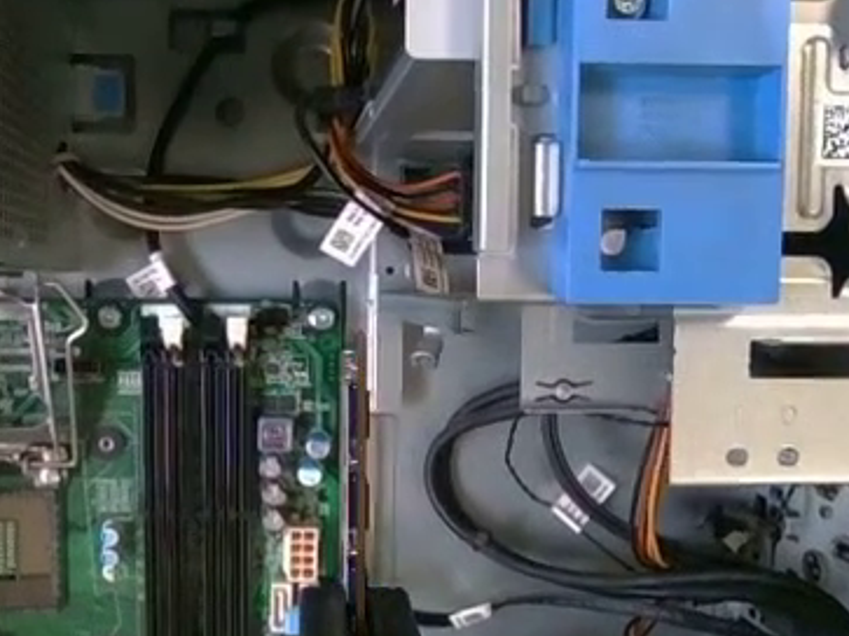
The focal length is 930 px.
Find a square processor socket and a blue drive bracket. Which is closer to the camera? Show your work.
Square processor socket: pixel (1, 534), depth ~ 32.0 cm
Blue drive bracket: pixel (656, 12), depth ~ 16.4 cm
Depths: 16.4 < 32.0
Closer: blue drive bracket
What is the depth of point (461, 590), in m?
0.34
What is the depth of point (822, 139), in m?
0.17
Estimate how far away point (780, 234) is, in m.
0.16
